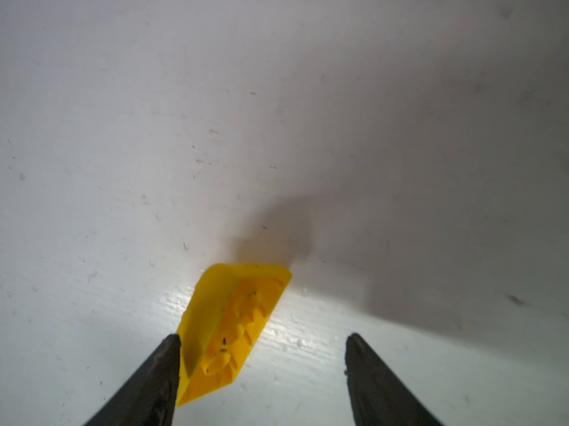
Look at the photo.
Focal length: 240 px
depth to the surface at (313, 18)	9.9 cm
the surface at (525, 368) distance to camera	10.8 cm
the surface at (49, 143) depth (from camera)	12.5 cm
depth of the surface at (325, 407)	12.6 cm
